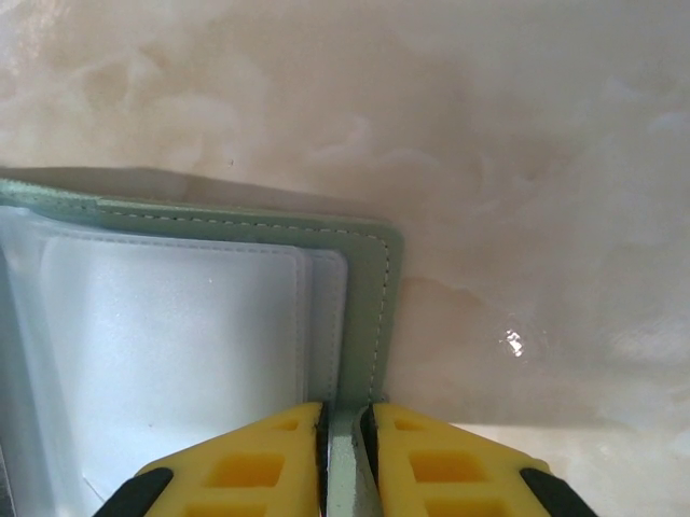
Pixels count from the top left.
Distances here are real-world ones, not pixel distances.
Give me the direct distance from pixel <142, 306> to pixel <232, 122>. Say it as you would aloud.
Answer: four centimetres
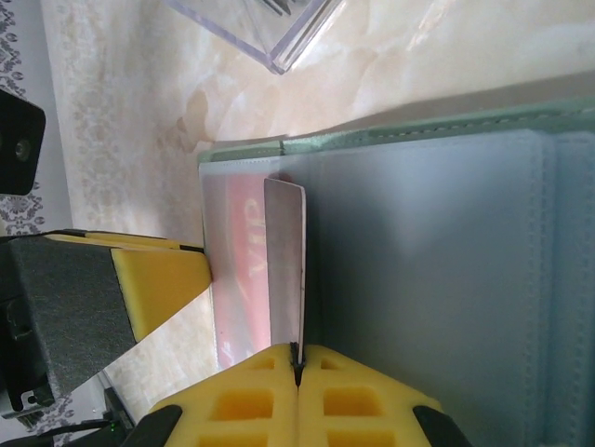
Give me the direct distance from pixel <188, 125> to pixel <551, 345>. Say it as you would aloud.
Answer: eighteen centimetres
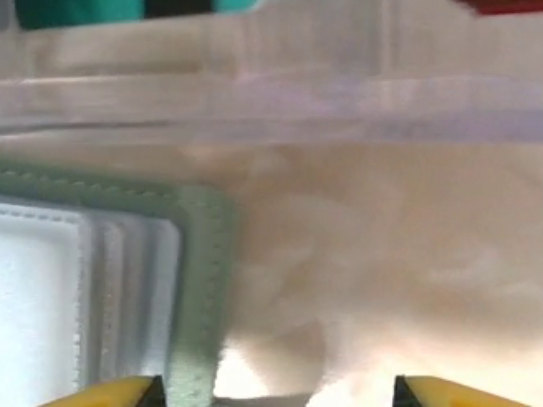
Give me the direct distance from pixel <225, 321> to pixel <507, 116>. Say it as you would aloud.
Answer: six centimetres
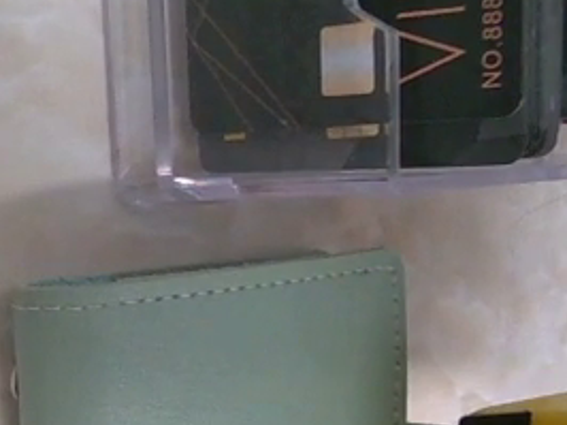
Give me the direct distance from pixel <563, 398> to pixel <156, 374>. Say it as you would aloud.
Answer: nine centimetres
